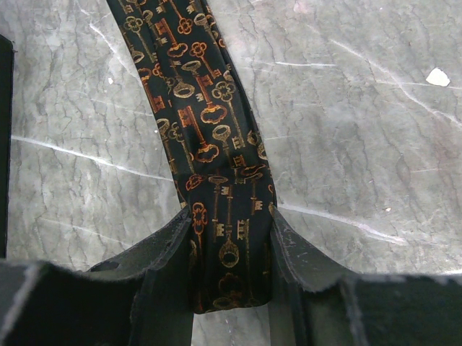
> To get my fingers lined up with the fabric @ (209, 133), which way and how far do I move sideways? (in meters) Number only. Count left as positive.
+0.014
> how far in front of the tool tip is the fabric @ (209, 133), along the approach
(in meters) Number only.
0.036
